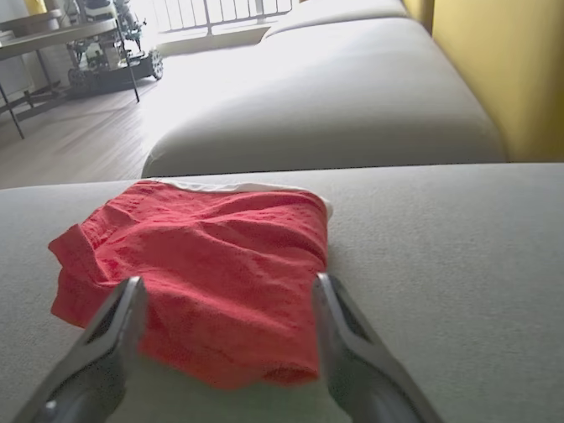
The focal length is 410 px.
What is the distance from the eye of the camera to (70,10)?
8.417ft

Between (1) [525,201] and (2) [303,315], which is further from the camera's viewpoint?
(1) [525,201]

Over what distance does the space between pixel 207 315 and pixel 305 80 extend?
2.299 feet

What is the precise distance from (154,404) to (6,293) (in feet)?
0.60

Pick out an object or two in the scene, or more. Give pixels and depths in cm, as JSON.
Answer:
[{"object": "red garment", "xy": [212, 277], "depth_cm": 22.1}]

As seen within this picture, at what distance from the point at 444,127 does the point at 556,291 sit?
1.245 ft

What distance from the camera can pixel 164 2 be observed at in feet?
11.14

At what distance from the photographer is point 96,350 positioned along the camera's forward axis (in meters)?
0.08

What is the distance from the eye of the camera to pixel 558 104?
50.9 cm

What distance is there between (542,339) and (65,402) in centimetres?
24.3

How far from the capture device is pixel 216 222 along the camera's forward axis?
0.25 metres

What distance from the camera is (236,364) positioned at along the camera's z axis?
0.19 metres

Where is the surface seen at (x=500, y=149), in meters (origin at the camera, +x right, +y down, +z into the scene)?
(0.279, -0.079, 0.581)

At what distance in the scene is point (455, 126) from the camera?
600 mm

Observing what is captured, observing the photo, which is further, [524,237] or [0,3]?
[0,3]

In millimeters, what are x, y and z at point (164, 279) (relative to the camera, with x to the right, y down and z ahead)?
(-62, 37, 216)

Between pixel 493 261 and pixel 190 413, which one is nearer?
pixel 190 413

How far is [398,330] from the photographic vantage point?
24.4 cm
